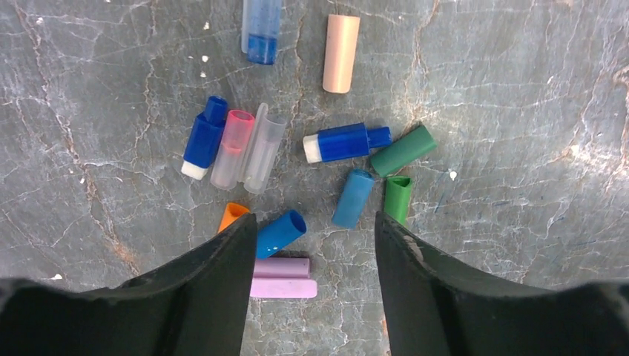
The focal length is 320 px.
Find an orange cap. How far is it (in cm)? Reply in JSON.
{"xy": [341, 41], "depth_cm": 12.9}
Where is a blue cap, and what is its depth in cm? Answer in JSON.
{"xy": [359, 183], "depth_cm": 15.7}
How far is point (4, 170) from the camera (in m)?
0.17
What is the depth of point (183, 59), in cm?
14.3
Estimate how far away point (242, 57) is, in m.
0.14
